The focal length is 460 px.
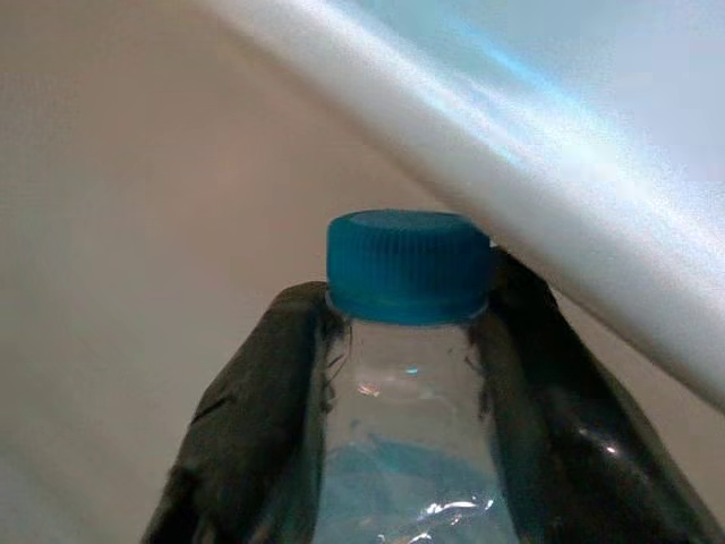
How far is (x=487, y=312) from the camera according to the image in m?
0.075

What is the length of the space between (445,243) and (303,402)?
0.105 ft

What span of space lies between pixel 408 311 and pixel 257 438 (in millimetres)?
29

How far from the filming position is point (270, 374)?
67 millimetres

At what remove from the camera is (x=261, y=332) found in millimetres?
76

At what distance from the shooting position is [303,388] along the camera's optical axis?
65 millimetres

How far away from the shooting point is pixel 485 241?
76 millimetres

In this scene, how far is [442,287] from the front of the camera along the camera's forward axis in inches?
2.85

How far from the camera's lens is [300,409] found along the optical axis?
0.063 meters

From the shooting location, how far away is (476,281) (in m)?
0.074

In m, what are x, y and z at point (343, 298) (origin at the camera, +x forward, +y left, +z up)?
(0.078, 0.003, -0.005)

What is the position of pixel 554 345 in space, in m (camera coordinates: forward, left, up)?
(0.066, -0.028, -0.011)

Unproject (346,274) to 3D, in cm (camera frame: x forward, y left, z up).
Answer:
(7.8, 0.3, -0.1)

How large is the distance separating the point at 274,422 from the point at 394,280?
0.091ft

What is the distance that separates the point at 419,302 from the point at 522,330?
0.053 feet

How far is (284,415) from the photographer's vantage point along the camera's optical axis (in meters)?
0.061
